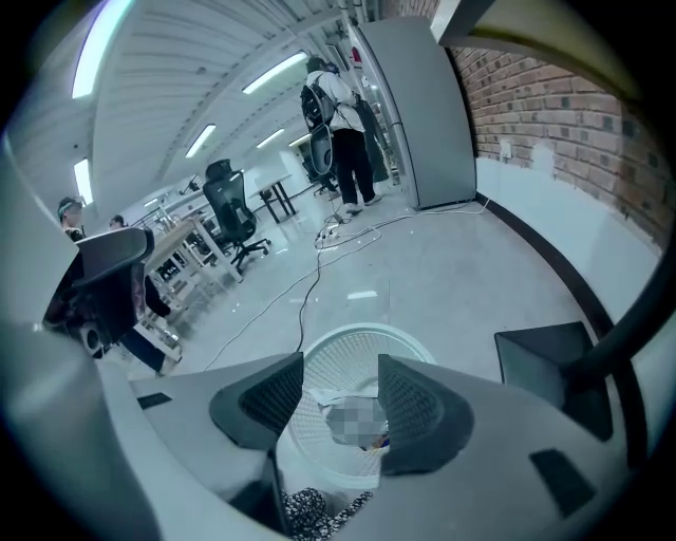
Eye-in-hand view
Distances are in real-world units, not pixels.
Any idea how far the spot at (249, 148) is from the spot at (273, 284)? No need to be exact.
469 centimeters
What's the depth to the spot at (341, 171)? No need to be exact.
151 centimeters
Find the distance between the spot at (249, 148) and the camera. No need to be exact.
340 centimeters
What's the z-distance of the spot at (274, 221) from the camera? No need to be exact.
331 centimeters
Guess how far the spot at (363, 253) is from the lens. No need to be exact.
101 centimeters
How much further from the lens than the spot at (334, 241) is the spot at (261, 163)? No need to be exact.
242 centimeters
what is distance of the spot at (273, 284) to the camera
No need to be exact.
116 centimeters
